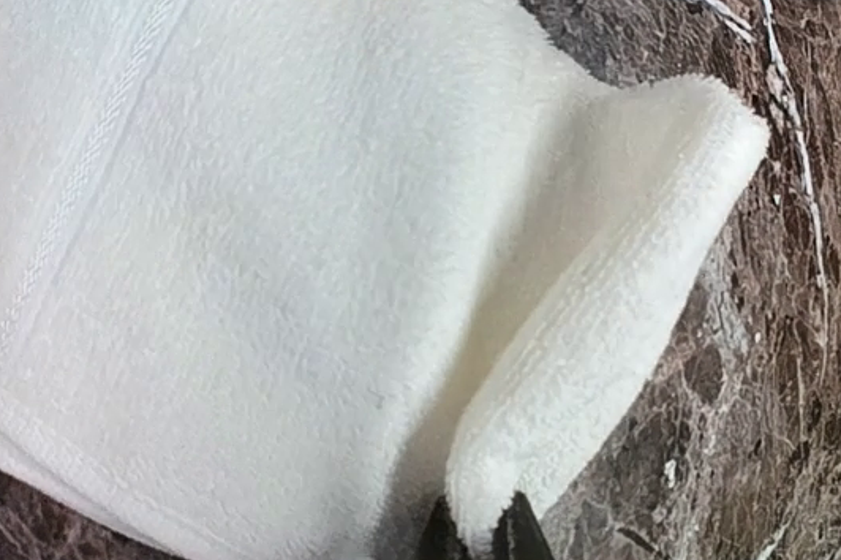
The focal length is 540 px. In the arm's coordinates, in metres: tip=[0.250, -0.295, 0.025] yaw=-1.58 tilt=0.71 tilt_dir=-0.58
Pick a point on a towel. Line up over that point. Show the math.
Towel: pixel (334, 258)
Going straight down, the gripper lands at: (455, 496)
Offset right in the picture ~ -0.026 m
Offset up in the picture ~ 0.049 m
Picture right, in the arm's axes = (cos(yaw), sin(yaw)) = (cos(-1.58), sin(-1.58)) = (-0.009, -1.000)
Picture up, in the arm's axes = (-sin(yaw), cos(yaw)) = (1.000, -0.009)
Move = offset right * picture right + offset up * picture up = -0.026 * (-0.009, -1.000) + 0.049 * (1.000, -0.009) = (0.049, 0.026) m
Target = tip + move = (0.250, -0.295) + (0.049, 0.026) = (0.299, -0.269) m
Length of the move = sqrt(0.049**2 + 0.026**2) = 0.055 m
Lined up to begin with (within 0.02 m)? 0.055 >= 0.02, so no
